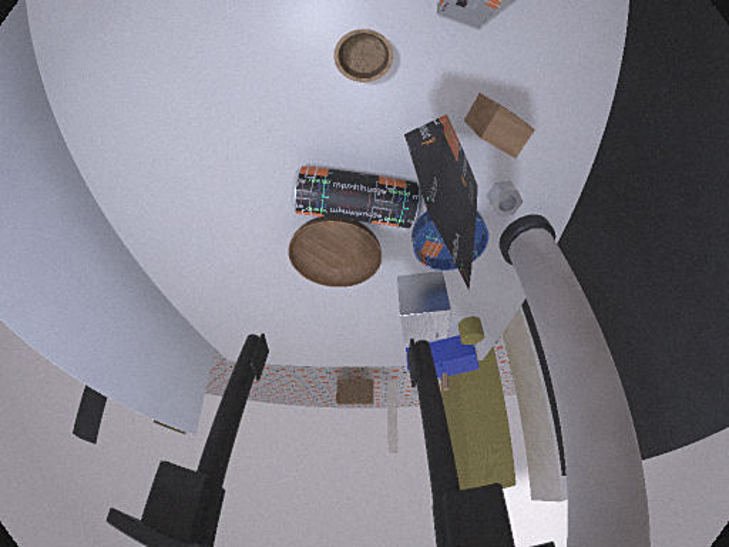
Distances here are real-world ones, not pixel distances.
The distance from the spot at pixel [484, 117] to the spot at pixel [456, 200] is 0.085 metres.
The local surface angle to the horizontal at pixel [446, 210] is 70 deg.
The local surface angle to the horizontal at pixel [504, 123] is 0 deg.
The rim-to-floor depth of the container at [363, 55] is 0.032 metres.
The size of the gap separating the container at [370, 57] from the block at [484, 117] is 0.094 metres.
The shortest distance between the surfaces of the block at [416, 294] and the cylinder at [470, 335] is 0.086 metres.
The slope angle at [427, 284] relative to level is 90 deg.
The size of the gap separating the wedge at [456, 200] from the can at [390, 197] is 0.011 metres.
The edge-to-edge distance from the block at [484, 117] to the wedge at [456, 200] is 0.014 metres.
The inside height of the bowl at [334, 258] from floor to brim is 0.024 metres.
